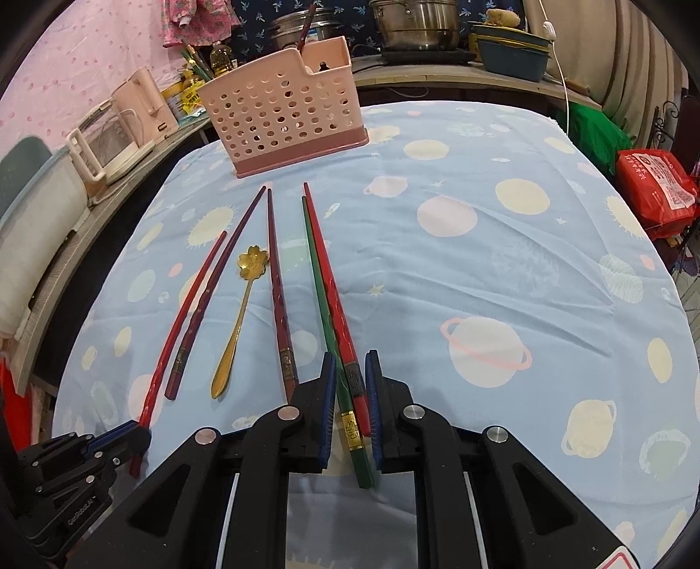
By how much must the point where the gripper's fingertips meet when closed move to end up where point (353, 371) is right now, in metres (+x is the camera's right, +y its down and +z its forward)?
(0.000, 0.003, 0.006)

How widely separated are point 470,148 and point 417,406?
287 millimetres

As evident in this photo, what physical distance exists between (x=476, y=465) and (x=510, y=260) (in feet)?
0.463

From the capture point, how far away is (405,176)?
23.5 centimetres

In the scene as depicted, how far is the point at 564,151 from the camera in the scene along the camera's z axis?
230mm

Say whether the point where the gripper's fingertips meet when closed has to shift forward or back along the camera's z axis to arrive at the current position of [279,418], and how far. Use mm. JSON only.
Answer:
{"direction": "back", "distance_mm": 59}

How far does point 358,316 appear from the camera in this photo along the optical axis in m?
0.161

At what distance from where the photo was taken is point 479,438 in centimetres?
6.3

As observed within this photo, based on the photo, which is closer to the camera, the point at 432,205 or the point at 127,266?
the point at 432,205

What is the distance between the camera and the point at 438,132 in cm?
28.6

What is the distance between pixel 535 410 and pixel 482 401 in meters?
0.031

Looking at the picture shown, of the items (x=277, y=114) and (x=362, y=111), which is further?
(x=362, y=111)

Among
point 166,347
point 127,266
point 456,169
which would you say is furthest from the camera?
point 127,266

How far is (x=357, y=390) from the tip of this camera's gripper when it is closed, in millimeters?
11

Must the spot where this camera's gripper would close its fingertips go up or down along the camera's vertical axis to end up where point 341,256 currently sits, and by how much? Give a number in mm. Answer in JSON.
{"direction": "up", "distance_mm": 63}

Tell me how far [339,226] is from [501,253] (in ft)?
0.407

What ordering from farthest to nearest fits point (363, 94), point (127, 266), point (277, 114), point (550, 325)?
1. point (363, 94)
2. point (127, 266)
3. point (277, 114)
4. point (550, 325)

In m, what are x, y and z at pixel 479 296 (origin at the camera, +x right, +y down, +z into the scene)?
(0.076, 0.001, 0.149)

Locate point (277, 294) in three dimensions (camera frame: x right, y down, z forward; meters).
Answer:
(-0.050, 0.000, 0.178)

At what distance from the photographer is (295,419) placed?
7.0 centimetres

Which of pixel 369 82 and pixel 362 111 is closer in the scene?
pixel 362 111

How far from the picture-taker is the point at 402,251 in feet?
0.597

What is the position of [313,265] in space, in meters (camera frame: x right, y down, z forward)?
(-0.027, -0.020, 0.191)

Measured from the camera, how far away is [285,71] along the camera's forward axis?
8.38 inches

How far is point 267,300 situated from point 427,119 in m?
0.330

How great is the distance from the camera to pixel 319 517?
98 millimetres

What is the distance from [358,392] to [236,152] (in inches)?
12.94
